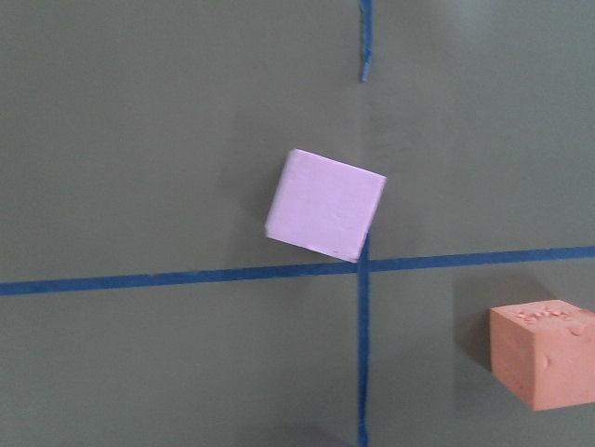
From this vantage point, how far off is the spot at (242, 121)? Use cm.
about 32.7 centimetres
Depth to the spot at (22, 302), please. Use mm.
about 326 millimetres
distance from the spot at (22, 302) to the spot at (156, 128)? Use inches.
about 6.5 inches
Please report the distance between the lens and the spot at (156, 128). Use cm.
about 32.1 centimetres
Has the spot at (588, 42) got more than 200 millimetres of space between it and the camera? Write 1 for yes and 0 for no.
1
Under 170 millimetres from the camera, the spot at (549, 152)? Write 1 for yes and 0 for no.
0
